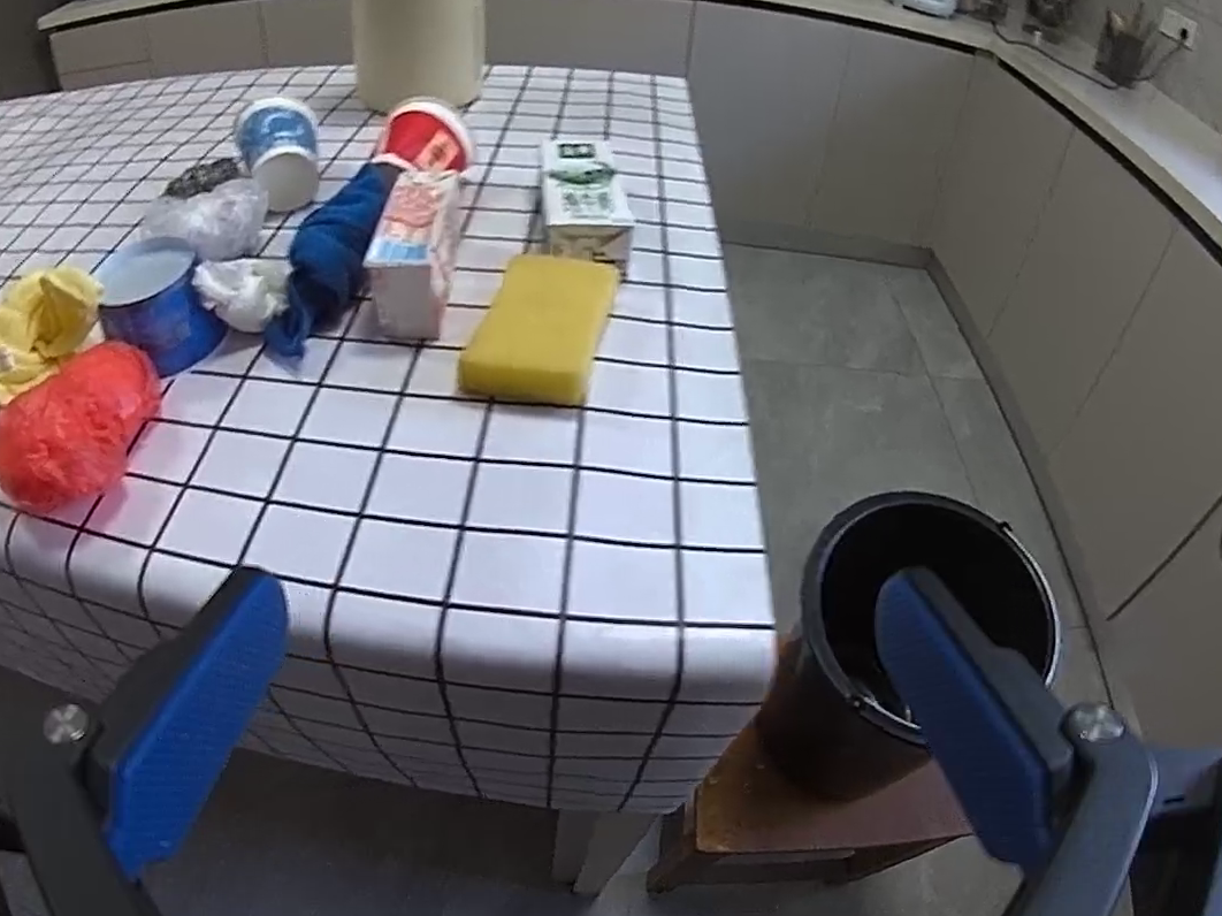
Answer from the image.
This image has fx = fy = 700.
If the gripper ignored the item closer to the image's top edge, which of the red cup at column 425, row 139 or the yellow sponge would it pick?
(A) the yellow sponge (B) the red cup
=> (A) the yellow sponge
Would tapping the black bin at column 840, row 737 from the left move it closer to the middle of the image?
(A) yes (B) no
=> (B) no
